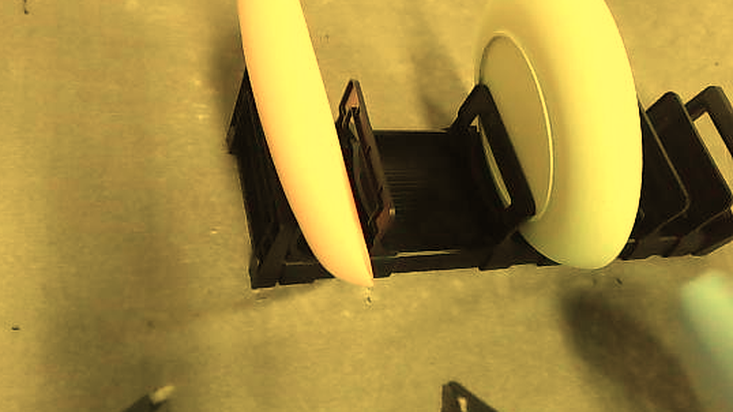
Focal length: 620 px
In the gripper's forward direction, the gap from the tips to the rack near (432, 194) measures 34.7 cm.
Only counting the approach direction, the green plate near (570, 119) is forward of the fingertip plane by 22.3 cm.
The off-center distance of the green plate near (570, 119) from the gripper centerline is 13.6 cm right.
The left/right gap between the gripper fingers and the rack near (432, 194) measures 9.3 cm right.
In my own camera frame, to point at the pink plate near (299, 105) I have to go up.
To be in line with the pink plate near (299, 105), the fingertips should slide 0.5 cm left.
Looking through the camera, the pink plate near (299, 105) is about 27.1 cm away.
